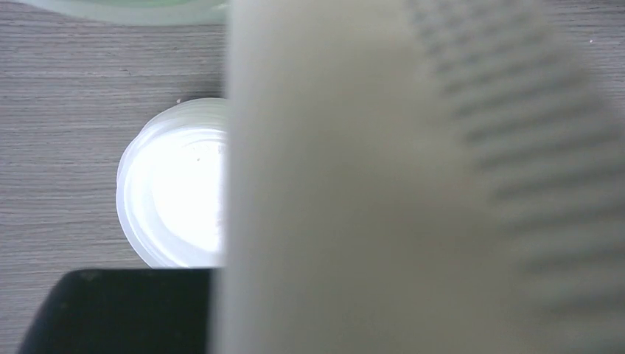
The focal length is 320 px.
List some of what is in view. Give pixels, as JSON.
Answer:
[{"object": "blurred white lid", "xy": [384, 192]}]

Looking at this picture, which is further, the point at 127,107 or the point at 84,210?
the point at 84,210

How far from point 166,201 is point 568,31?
24.0cm

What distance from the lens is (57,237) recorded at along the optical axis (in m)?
0.22

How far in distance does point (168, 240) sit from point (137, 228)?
0.02 metres

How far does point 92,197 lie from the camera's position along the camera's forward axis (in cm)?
20.8

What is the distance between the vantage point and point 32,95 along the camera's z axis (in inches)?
7.07

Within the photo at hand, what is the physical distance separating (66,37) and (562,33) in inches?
10.78

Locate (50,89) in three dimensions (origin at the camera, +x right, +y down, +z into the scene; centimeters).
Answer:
(-14.9, -5.1, 17.9)

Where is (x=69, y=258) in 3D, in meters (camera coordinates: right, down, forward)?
(-0.175, 0.057, 0.228)

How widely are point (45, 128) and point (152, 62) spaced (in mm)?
80

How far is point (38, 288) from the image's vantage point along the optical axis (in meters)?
0.24

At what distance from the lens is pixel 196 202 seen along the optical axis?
16.5 cm

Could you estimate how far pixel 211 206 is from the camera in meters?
0.17

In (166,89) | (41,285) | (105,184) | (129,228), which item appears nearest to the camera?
(129,228)

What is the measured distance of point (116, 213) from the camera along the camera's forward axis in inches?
8.42

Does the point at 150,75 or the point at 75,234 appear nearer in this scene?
the point at 150,75

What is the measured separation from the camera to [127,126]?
0.621ft
